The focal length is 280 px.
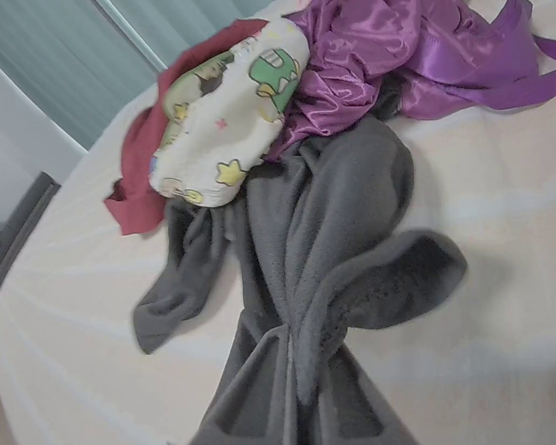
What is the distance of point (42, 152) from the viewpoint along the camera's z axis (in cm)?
216.4

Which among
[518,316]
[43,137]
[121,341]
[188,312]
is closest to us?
[518,316]

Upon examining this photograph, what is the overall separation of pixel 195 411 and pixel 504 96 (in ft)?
0.958

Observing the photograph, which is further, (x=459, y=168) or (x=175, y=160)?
(x=175, y=160)

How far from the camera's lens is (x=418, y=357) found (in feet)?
0.379

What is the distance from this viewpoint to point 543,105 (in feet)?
0.425

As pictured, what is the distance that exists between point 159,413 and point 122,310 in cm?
13.8

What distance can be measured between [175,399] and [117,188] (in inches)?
12.25

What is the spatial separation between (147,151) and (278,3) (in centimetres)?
88.8

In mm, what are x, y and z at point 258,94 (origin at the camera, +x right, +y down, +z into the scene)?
(-14, -85, 176)

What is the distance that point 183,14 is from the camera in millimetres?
1298

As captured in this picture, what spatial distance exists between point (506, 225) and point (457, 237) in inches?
1.06

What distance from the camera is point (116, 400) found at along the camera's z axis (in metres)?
0.216

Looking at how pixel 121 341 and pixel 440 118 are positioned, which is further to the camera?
pixel 121 341

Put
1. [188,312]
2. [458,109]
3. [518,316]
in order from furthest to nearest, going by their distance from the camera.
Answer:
[188,312] > [458,109] > [518,316]

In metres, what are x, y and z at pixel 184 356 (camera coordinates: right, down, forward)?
(-0.070, 0.101, 0.200)

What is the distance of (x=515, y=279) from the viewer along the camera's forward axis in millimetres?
105

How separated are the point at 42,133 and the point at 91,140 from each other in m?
0.498

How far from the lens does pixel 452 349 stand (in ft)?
0.355

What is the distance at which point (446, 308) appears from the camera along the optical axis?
119mm

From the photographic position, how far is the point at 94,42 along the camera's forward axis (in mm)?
1499

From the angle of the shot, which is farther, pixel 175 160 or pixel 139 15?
pixel 139 15

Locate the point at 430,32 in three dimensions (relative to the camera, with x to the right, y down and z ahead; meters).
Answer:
(0.118, -0.143, 0.168)
